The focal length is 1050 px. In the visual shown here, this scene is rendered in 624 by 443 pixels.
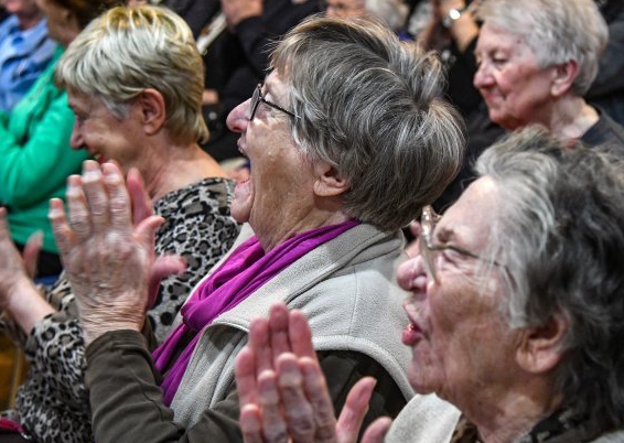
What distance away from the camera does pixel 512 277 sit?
1179mm

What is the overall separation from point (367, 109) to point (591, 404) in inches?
23.6

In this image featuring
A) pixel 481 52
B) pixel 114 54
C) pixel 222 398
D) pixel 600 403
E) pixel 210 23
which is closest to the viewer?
pixel 600 403

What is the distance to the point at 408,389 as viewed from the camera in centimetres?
150

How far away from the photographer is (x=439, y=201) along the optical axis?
3260 mm

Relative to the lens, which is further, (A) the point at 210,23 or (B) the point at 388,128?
(A) the point at 210,23

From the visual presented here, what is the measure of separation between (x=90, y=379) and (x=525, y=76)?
1.45m

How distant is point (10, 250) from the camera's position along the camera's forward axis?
6.32ft

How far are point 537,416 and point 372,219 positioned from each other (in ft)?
1.62

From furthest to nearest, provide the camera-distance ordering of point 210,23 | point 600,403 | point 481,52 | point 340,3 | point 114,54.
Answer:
1. point 210,23
2. point 340,3
3. point 481,52
4. point 114,54
5. point 600,403

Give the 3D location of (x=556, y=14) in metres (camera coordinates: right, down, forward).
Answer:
(0.59, -0.50, 2.54)

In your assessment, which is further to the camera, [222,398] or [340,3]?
[340,3]

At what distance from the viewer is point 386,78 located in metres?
1.58

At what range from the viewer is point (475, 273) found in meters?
1.21

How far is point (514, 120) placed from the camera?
8.58 feet

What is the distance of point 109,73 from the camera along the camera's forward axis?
2.16m

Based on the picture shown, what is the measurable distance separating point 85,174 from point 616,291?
2.65 ft

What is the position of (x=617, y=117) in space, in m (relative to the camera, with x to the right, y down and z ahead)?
(0.97, -0.33, 3.36)

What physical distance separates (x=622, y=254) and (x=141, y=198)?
2.92ft

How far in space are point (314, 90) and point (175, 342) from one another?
18.7 inches

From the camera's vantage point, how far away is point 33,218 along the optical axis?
304 cm

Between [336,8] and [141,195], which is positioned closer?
[141,195]

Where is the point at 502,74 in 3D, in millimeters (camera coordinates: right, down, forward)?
(463, -358, 2564)
